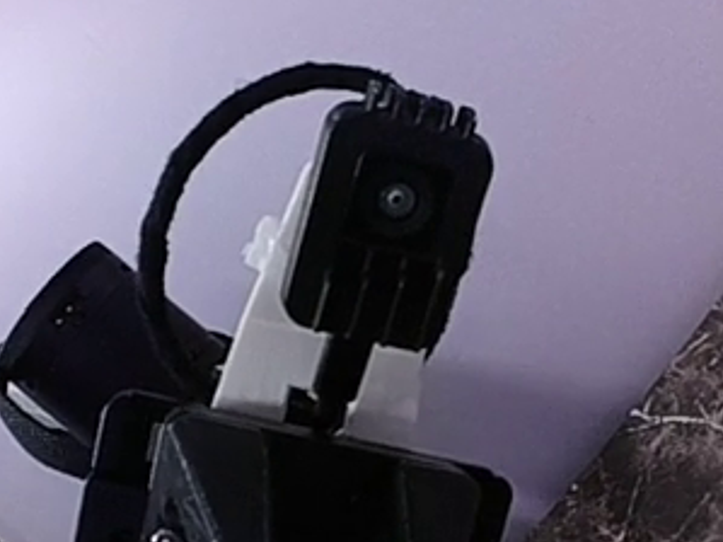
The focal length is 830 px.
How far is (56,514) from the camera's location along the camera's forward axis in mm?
697

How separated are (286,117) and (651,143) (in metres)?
0.337

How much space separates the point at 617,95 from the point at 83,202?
1.610ft

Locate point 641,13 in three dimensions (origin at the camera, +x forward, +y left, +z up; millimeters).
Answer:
(741, -266, 250)

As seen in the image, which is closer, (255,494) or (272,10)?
(255,494)

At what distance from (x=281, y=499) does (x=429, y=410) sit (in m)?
0.562

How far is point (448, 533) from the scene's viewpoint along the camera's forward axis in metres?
0.155

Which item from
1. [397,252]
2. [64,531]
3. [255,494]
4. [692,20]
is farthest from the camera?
[692,20]

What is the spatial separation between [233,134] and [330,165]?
550mm

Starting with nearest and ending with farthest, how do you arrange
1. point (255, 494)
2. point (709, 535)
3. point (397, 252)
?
point (255, 494), point (397, 252), point (709, 535)

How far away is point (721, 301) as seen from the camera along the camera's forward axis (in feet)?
2.277

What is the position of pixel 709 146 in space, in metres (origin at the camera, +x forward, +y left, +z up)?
(0.749, -0.334, 0.126)

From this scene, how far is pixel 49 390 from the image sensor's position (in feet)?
0.807

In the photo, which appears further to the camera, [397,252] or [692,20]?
[692,20]

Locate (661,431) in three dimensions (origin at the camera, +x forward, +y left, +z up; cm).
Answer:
(63.2, -24.3, -12.6)

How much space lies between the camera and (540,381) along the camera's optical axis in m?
0.734

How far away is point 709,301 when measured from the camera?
0.750 meters

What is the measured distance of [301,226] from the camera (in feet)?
0.555

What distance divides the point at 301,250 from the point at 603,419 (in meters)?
0.634

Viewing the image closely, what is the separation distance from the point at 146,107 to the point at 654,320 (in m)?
0.498

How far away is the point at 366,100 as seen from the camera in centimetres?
16.5

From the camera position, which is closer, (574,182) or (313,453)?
(313,453)

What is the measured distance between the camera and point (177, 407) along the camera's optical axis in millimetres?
172
